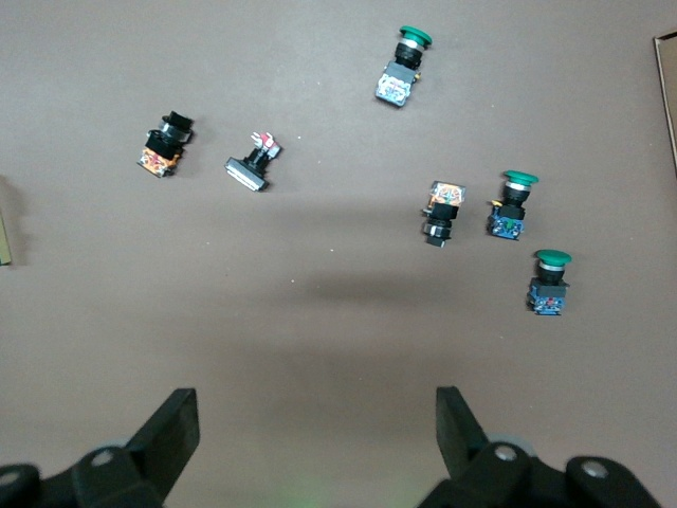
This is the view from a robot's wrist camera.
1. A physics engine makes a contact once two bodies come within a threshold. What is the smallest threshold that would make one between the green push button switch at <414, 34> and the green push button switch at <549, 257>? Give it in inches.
11.0
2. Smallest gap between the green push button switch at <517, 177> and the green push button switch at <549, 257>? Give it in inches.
3.5
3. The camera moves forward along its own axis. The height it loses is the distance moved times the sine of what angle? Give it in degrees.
75
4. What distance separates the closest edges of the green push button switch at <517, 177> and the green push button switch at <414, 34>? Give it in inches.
6.6
